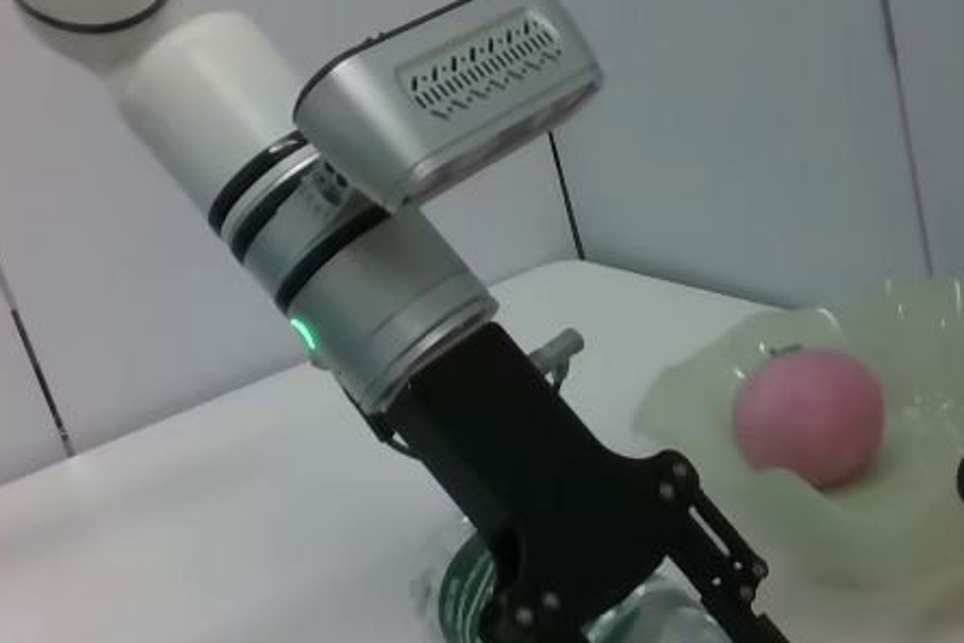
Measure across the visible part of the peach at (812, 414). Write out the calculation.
Physical size ≈ 6.6 cm
Edge pixels: (739, 390), (883, 438)
Size in the image = sqrt((883 - 739)^2 + (438 - 390)^2) = 152 px
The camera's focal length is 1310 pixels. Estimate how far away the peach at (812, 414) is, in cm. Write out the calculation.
Distance = focal length * physical size / size in the image = 1310 * 6.6 / 152 = 56.9 cm
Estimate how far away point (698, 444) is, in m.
0.595
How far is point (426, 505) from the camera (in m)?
0.677
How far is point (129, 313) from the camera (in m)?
0.891
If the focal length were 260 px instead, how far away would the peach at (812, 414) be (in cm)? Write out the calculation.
Distance = focal length * physical size / size in the image = 260 * 6.6 / 152 = 11.3 cm
